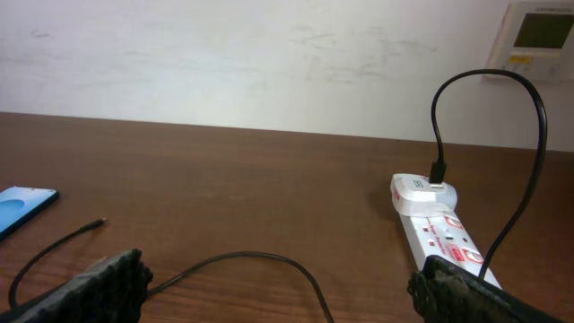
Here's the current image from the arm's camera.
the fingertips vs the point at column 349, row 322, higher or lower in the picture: Higher
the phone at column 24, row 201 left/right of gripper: Left
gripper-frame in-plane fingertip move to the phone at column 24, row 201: Left: 0.340 m, down: 0.133 m
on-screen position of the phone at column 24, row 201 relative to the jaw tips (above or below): Above
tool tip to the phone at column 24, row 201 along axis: 0.245 m
